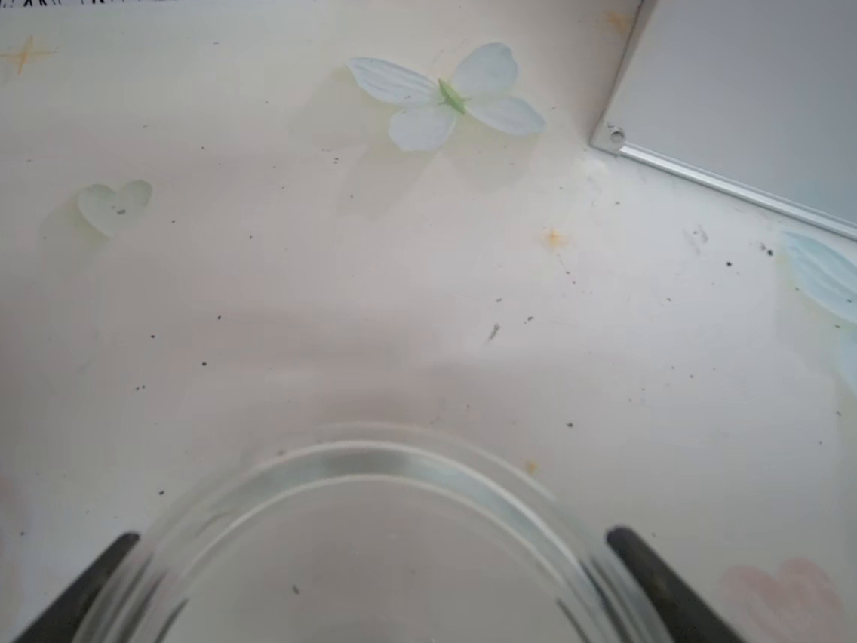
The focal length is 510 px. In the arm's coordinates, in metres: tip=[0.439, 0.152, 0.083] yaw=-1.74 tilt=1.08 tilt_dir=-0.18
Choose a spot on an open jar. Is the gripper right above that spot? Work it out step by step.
Open jar: at (366, 616)
Where the gripper would land: (369, 593)
Offset right in the picture: about -0.001 m
Offset up in the picture: about -0.005 m
Picture right, in the arm's axes = (cos(yaw), sin(yaw)) = (cos(-1.74), sin(-1.74)) = (-0.168, -0.986)
Picture up, in the arm's axes = (-sin(yaw), cos(yaw)) = (0.986, -0.168)
Move = offset right * picture right + offset up * picture up = -0.001 * (-0.168, -0.986) + (-0.005) * (0.986, -0.168) = (-0.005, 0.002) m
Goal = tip + move = (0.439, 0.152) + (-0.005, 0.002) = (0.434, 0.154) m
Distance to move = sqrt((-0.005)^2 + 0.002^2) = 0.005 m
Lined up (within 0.02 m)? 0.005 < 0.02, so yes
